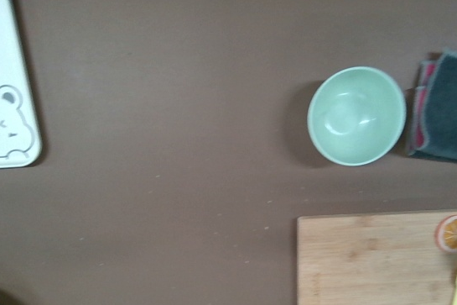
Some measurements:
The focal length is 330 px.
For a grab at the centre of this view, which way would the grab be too far relative to the wooden cutting board at <373, 271>, right or left?
left

To drop the green bowl at <356, 114> out of the shot soonest, which way should the camera pan, right or left?
left

To move the green bowl at <356, 114> farther from the middle of the picture, which way would it have to go, right or left?
right

